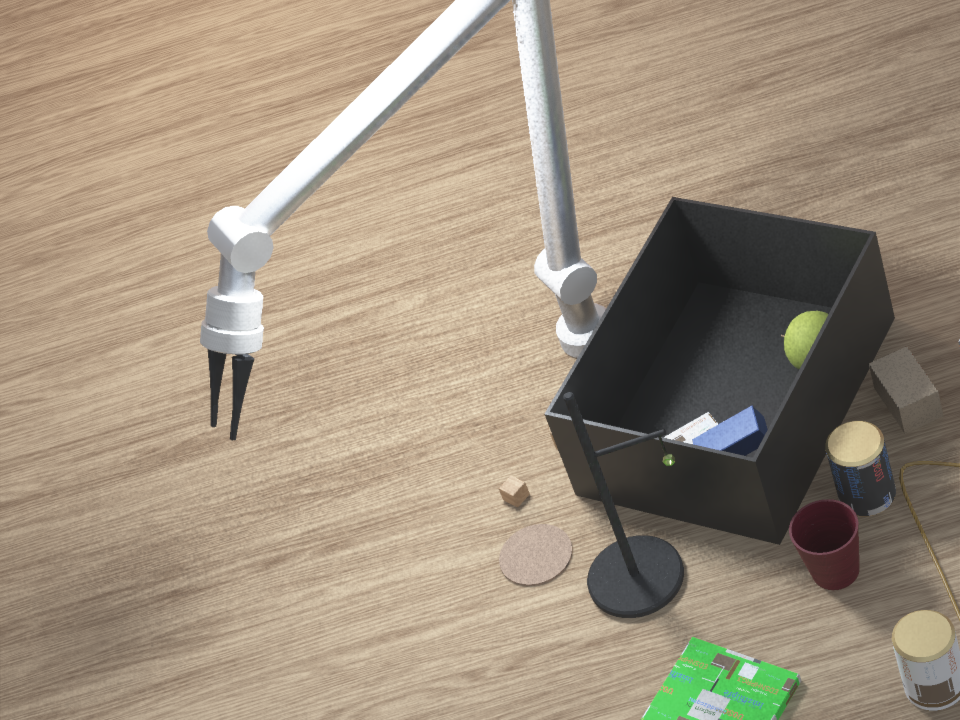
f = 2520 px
Query: Could you check if the can at (861, 467) is closer to the camera than 1 meter?
A: No B: Yes
Result: A
Query: In this picture, how far from the camera is the coaster at (535, 555)?
A: 5.8 meters B: 1.9 meters C: 3.3 meters D: 1.1 meters
Result: C
Query: In this picture, how far from the camera is the box at (906, 390)?
A: 10.2 meters B: 1.9 meters C: 5.8 meters D: 3.3 meters
Result: D
Query: Depth of pixel (714, 355) from the viewer?
A: 0.5 meters B: 1.9 meters C: 1.0 meters D: 3.5 meters
Result: D
Query: What's the depth to pixel (941, 687)?
A: 1.6 meters B: 3.0 meters
Result: B
Query: What distance separates pixel (665, 249) from the camera?
A: 5.0 meters B: 3.5 meters C: 10.4 meters D: 7.2 meters
Result: B
